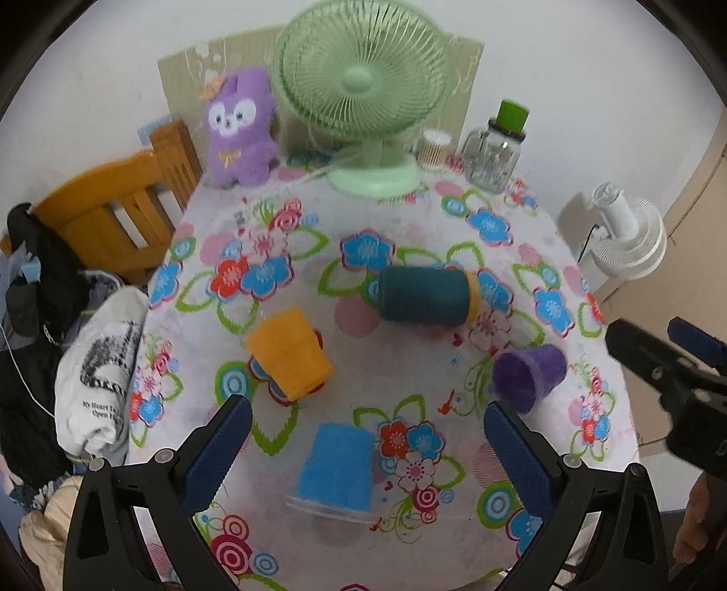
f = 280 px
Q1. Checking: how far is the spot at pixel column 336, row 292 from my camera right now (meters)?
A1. About 0.343 m.

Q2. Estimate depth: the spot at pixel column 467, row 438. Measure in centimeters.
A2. About 26.6 cm.

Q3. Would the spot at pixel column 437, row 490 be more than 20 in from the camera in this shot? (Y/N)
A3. N.

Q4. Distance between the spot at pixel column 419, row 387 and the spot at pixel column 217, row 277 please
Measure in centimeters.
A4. About 29.8 cm.

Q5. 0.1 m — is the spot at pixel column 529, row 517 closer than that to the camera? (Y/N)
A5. N.

